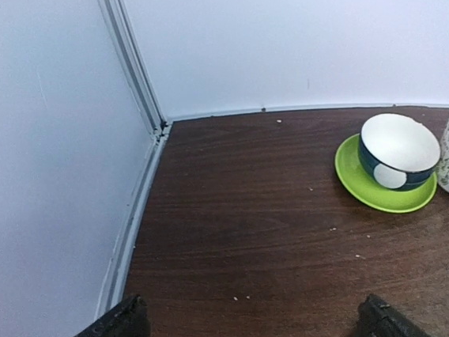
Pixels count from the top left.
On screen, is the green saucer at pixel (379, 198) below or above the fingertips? above
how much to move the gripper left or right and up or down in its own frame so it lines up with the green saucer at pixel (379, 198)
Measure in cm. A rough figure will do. right by 16 / down by 7
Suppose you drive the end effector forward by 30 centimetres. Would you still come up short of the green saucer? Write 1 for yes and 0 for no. 0
